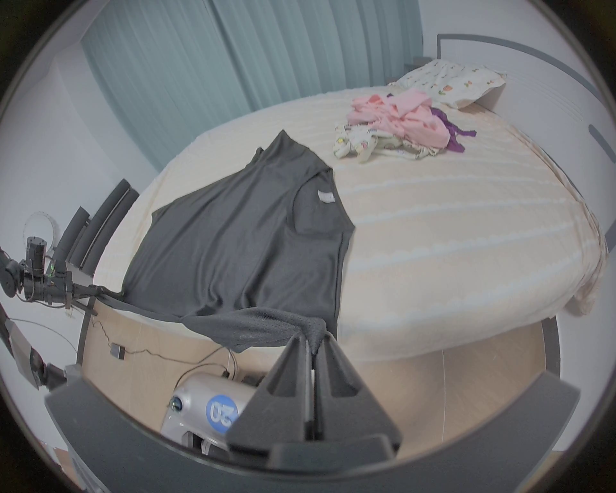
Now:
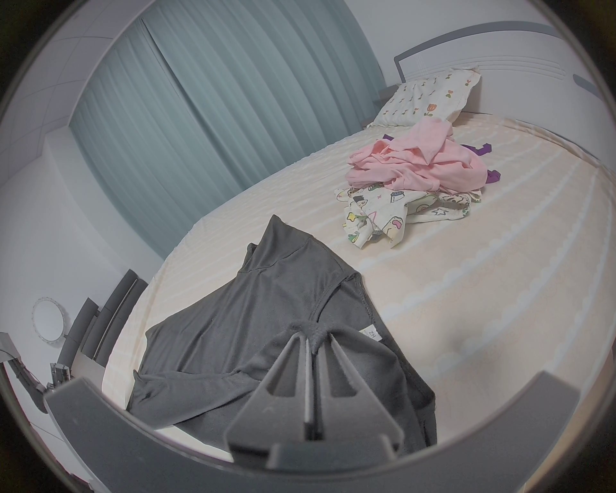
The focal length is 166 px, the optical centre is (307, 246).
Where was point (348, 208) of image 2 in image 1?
[339, 134]
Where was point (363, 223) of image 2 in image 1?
[345, 144]
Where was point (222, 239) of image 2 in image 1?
[231, 147]
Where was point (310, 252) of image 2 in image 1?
[305, 156]
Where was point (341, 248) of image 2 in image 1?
[327, 157]
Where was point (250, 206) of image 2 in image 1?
[259, 125]
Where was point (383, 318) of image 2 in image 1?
[339, 192]
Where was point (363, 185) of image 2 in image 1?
[355, 123]
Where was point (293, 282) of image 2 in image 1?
[288, 170]
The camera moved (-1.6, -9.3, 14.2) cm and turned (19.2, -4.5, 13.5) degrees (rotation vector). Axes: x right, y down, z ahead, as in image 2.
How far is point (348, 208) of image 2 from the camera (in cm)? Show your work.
Same point in image 1: (339, 134)
Lens distortion: too large to triangulate
Estimated depth ≈ 30.6 cm
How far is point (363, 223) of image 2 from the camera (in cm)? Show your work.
Same point in image 1: (345, 144)
Lens distortion: too large to triangulate
Estimated depth ≈ 27.0 cm
